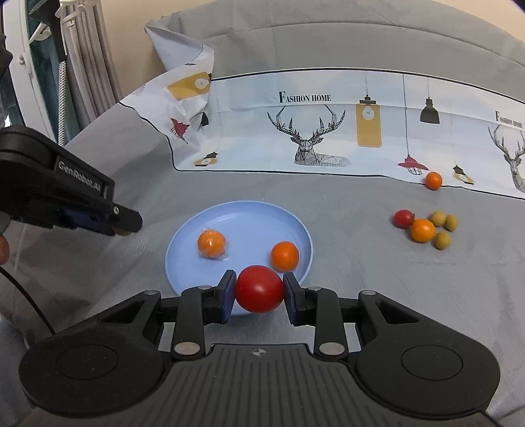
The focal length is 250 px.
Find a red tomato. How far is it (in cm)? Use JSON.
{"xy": [259, 289], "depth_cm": 12.2}
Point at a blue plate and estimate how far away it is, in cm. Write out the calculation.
Pixel: (252, 227)
Endpoints: (167, 251), (311, 238)
Size in pixels = √((311 - 167)² + (251 - 238)²) = 145 px
True size ≈ 19.9 cm
Depth = focal length · true size / size in pixels = 250 · 19.9 / 145 = 34.3 cm
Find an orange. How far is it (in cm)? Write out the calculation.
Pixel: (285, 254)
Endpoints: (270, 256), (299, 256)
Size in pixels = 299 - 270 = 29 px
True size ≈ 3.5 cm
Depth = focal length · true size / size in pixels = 250 · 3.5 / 29 = 30.2 cm
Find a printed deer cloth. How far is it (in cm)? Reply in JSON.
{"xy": [403, 126], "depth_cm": 48.8}
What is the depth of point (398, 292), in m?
0.26
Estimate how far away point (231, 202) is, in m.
0.39
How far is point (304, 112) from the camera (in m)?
0.55
